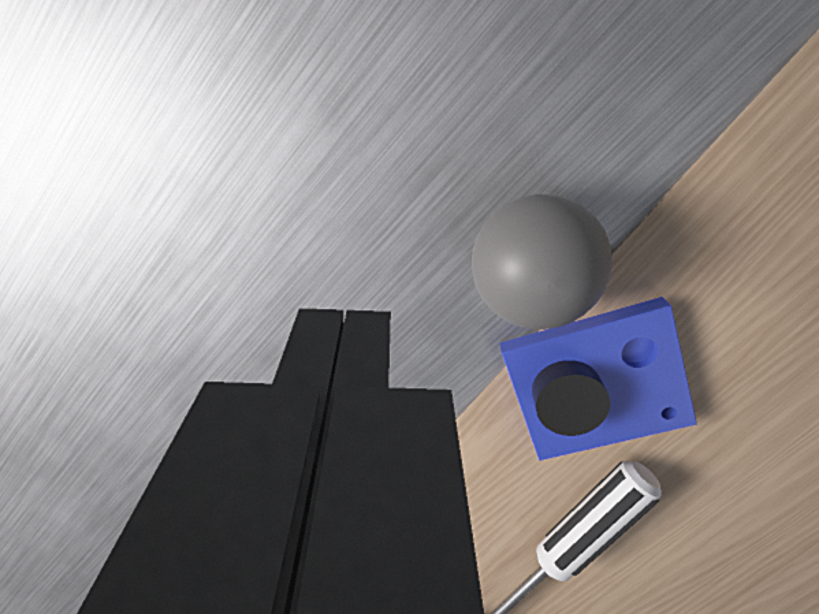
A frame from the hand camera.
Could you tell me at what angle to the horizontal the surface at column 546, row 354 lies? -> approximately 0°
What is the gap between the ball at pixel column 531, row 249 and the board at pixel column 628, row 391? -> approximately 2 centimeters
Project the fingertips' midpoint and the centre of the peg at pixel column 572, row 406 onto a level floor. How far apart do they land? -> approximately 12 centimeters
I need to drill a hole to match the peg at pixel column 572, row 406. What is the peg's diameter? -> approximately 3 centimeters
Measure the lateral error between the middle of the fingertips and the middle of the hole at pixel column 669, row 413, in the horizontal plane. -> approximately 16 centimeters
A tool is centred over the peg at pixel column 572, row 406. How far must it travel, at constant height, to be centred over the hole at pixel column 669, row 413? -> approximately 5 centimeters
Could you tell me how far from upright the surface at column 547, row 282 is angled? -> approximately 84°
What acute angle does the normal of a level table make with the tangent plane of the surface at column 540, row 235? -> approximately 51°
